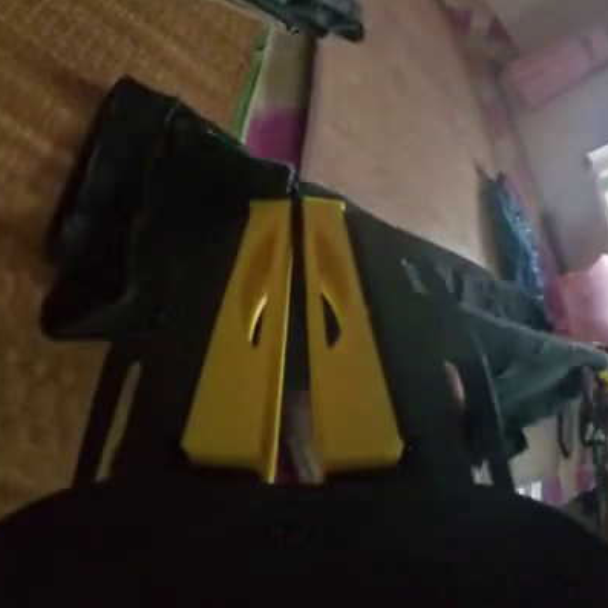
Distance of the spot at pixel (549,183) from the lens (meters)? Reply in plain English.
Its depth is about 2.31m.
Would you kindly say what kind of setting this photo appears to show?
It appears to be an indoor room with clothes lying about.
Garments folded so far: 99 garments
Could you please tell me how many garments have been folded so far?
So far, 99 garments have been folded.
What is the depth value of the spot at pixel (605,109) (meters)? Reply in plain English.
2.06m, roughly.
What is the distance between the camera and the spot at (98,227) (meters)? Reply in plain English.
0.30m from the camera.
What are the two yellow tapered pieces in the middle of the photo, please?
The gripper's fingers
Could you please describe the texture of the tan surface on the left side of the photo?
A woven texture
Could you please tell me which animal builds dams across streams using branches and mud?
The beaver
